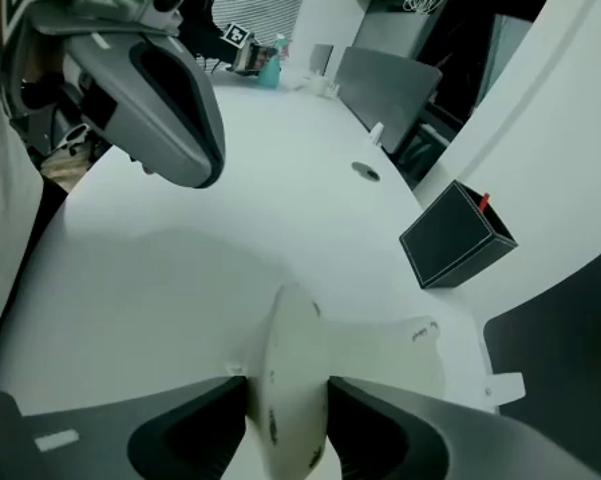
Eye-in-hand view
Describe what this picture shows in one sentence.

A gripper holds a pale object with dark marks over a white table, with an open dark box to the right, another grey robotic gripper at the upper left, and assorted items in the background.

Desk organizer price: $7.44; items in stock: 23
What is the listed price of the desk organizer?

The desk organizer is priced at $7.44.

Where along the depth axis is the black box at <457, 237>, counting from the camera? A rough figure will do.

20 centimetres

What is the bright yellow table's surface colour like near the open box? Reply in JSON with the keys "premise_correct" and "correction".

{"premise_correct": false, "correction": "The table is white, not bright yellow."}

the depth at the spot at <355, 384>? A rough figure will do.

8 centimetres

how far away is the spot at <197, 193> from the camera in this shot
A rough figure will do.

23 centimetres

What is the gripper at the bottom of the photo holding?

A whitish object with dark marks

